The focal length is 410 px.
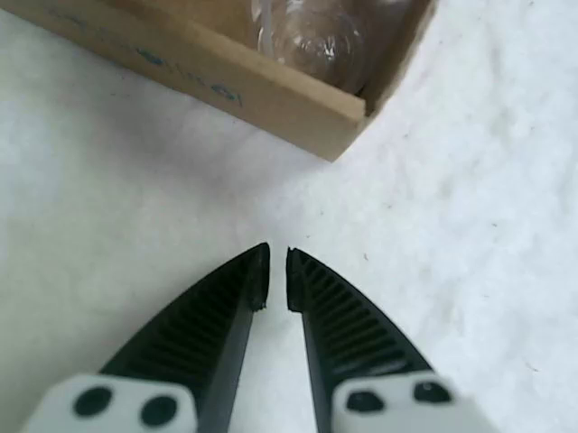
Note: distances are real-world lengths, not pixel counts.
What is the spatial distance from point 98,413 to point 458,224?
0.386 feet

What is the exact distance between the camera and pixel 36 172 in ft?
0.466

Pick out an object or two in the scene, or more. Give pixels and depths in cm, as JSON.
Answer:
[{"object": "bottle", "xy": [307, 31], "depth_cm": 14.4}, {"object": "box wall", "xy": [209, 81], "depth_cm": 11.4}]

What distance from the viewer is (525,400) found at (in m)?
0.133

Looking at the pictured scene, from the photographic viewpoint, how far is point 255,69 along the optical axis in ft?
0.296

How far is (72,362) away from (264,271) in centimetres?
7.1

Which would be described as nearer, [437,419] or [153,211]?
[437,419]

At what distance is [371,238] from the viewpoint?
0.454 ft

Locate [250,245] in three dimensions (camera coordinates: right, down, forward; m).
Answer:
(-0.012, 0.011, 0.139)

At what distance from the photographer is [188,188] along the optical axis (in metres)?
0.141

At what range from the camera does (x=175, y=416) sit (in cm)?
7.0

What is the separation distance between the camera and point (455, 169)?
14.1cm

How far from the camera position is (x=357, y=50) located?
5.59 inches

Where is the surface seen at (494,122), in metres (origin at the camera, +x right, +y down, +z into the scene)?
(0.073, -0.031, 0.143)

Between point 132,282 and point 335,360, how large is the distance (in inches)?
3.14

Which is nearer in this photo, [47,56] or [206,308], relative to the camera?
[206,308]

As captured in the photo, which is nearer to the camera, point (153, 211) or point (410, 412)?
point (410, 412)

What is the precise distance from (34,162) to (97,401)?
10.1 cm
